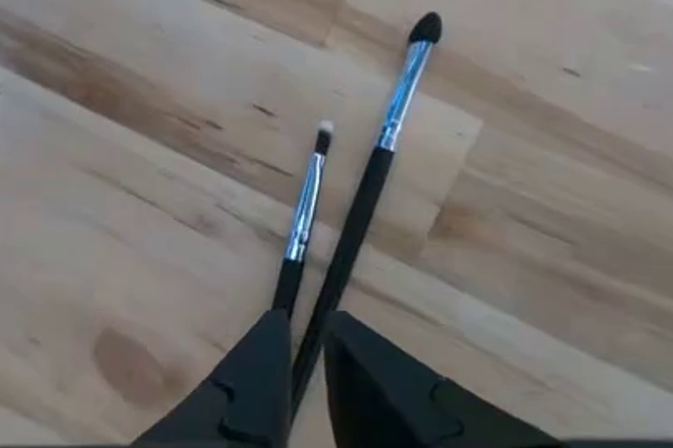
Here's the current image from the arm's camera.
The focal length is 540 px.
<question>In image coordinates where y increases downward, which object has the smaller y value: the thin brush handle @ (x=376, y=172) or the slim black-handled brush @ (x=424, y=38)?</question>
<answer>the slim black-handled brush</answer>
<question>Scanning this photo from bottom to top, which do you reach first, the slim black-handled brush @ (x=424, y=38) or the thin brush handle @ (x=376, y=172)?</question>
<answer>the thin brush handle</answer>
